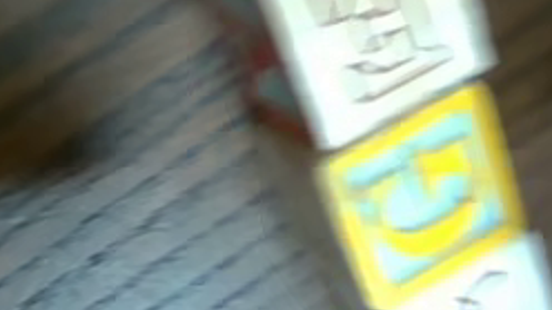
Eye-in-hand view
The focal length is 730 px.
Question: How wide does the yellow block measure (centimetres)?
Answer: 3.1cm

